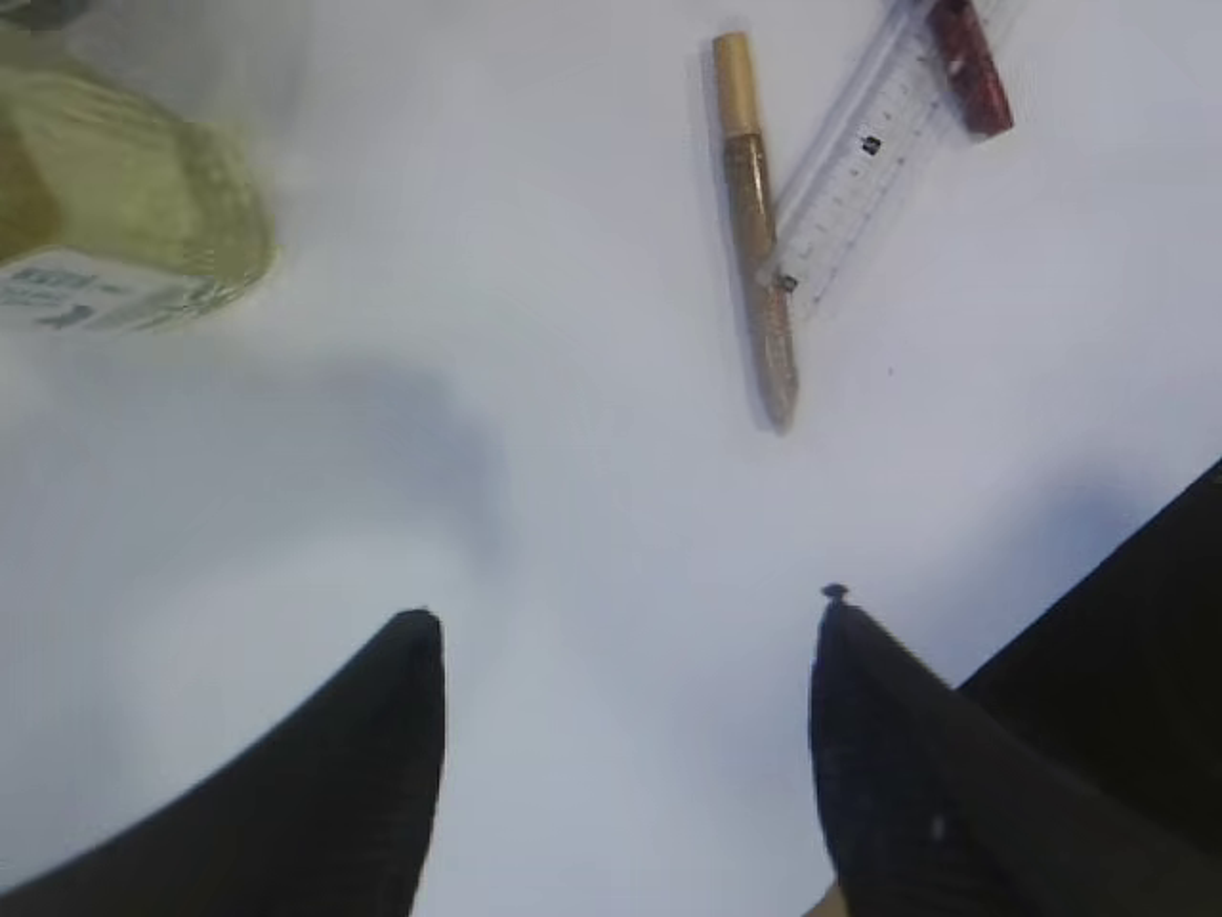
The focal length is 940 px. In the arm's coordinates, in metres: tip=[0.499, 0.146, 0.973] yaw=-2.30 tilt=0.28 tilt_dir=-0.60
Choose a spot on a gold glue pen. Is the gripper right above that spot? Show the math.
Gold glue pen: pixel (753, 218)
Going straight down, the gripper lands at: (643, 468)
Error right in the image ≈ 0.036 m
Error up in the image ≈ 0.083 m
Image right, in the arm's axes = (cos(yaw), sin(yaw)) = (cos(-2.30), sin(-2.30)) = (-0.666, -0.746)
Image up, in the arm's axes = (-sin(yaw), cos(yaw)) = (0.746, -0.666)
Move = error right × image right + error up × image up = 0.036 × (-0.666, -0.746) + 0.083 × (0.746, -0.666) = (0.038, -0.082) m
New position = tip + move = (0.499, 0.146) + (0.038, -0.082) = (0.537, 0.064) m
Length of the move = √(0.038² + (-0.082)²) = 0.090 m
Lined up (within 0.02 m)? 0.090 ≥ 0.02, so no
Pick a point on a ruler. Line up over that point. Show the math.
Ruler: pixel (892, 113)
Going straight down, the gripper lands at: (643, 468)
Error right in the image ≈ 0.081 m
Error up in the image ≈ 0.118 m
Image right, in the arm's axes = (cos(yaw), sin(yaw)) = (cos(-2.30), sin(-2.30)) = (-0.666, -0.746)
Image up, in the arm's axes = (-sin(yaw), cos(yaw)) = (0.746, -0.666)
Move = error right × image right + error up × image up = 0.081 × (-0.666, -0.746) + 0.118 × (0.746, -0.666) = (0.034, -0.139) m
New position = tip + move = (0.499, 0.146) + (0.034, -0.139) = (0.533, 0.007) m
Length of the move = √(0.034² + (-0.139)²) = 0.143 m
Lined up to begin with (within 0.02 m)? 0.143 ≥ 0.02, so no
